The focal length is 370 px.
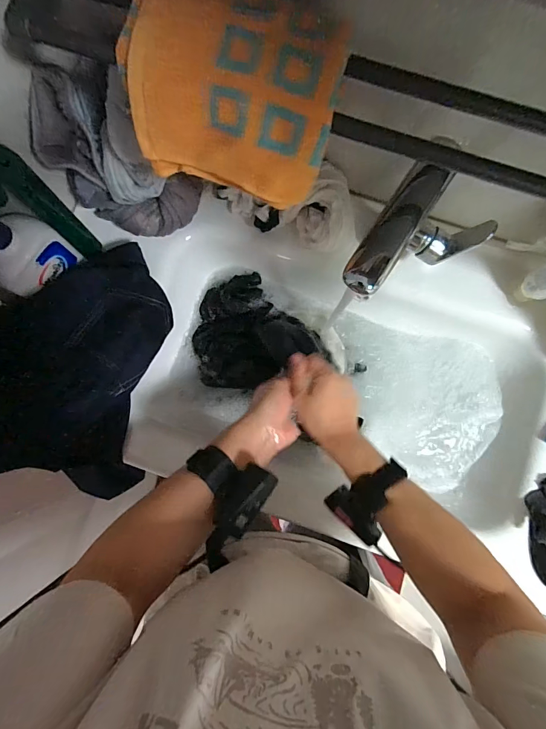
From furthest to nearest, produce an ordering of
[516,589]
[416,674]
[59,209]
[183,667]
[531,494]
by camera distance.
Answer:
1. [531,494]
2. [59,209]
3. [516,589]
4. [416,674]
5. [183,667]

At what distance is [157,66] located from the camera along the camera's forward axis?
0.29 metres

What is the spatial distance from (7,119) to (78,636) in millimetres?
497

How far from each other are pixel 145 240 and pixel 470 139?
43.2 centimetres

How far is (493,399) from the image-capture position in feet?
1.86

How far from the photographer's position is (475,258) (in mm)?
545

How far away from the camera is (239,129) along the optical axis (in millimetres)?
297

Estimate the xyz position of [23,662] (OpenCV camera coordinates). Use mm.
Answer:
(-144, 172, 211)

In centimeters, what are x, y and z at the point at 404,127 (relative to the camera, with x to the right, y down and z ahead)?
(16.5, -29.8, 47.0)

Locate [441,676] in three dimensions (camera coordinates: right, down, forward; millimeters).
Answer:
(114, 210, 250)

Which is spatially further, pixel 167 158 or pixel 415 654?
pixel 167 158

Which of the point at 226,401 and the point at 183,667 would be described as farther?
the point at 226,401

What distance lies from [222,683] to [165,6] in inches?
18.11

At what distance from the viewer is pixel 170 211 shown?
19.46 inches

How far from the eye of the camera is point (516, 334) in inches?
21.54

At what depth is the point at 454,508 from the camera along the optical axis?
536 millimetres

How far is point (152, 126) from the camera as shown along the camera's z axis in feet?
1.05

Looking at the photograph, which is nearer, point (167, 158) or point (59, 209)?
point (167, 158)

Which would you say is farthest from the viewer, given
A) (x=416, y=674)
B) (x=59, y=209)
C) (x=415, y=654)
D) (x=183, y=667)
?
(x=59, y=209)

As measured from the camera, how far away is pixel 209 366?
58.8cm

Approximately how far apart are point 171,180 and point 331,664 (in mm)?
515

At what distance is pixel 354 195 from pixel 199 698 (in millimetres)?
558

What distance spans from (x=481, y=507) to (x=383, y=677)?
363 mm
